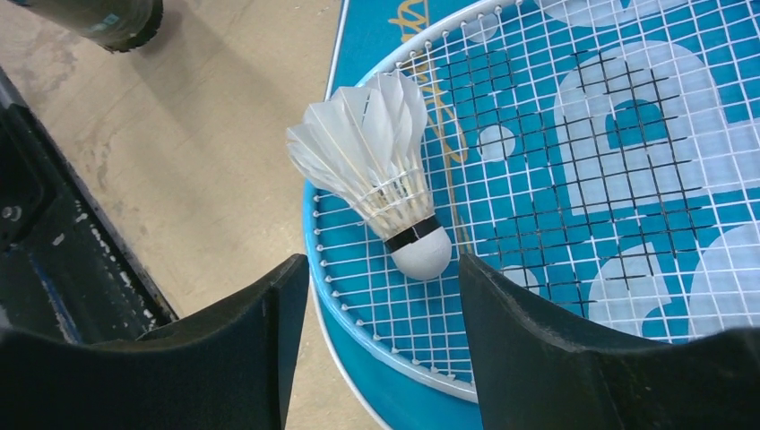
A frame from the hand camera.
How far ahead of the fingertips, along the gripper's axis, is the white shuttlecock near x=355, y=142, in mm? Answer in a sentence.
The axial distance from the jaws to the white shuttlecock near x=355, y=142 is 43 mm.

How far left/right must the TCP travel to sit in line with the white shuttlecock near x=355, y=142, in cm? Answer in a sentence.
Compared with the fingertips, the white shuttlecock near x=355, y=142 sits off to the side by 1.1 cm to the left.

